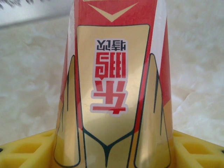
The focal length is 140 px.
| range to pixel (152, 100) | 2.5 inches. |
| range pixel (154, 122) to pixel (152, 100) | 0.4 inches. |
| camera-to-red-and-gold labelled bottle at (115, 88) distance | 2.5 inches. |
